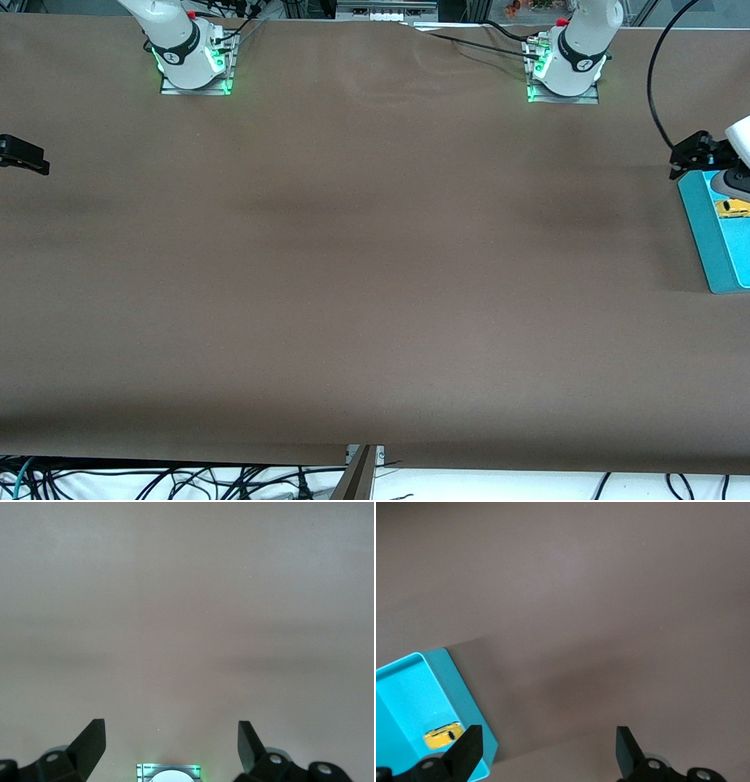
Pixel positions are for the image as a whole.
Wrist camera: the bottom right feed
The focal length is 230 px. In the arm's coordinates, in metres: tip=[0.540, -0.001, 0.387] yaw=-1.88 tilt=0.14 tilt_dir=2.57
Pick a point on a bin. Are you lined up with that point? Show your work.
Bin: at (464, 695)
Where the gripper would land: (566, 634)
Error right in the image ≈ -0.248 m
Error up in the image ≈ -0.137 m
Image right, in the arm's axes = (cos(yaw), sin(yaw)) = (cos(-1.88), sin(-1.88)) = (-0.304, -0.953)
Image up, in the arm's axes = (-sin(yaw), cos(yaw)) = (0.953, -0.304)
Move = error right × image right + error up × image up = -0.248 × (-0.304, -0.953) + (-0.137) × (0.953, -0.304) = (-0.055, 0.278) m
Target = tip + move = (0.540, -0.001) + (-0.055, 0.278) = (0.485, 0.277) m
Length of the move = √((-0.055)² + 0.278²) = 0.283 m
Lined up (within 0.02 m)? 0.283 ≥ 0.02, so no
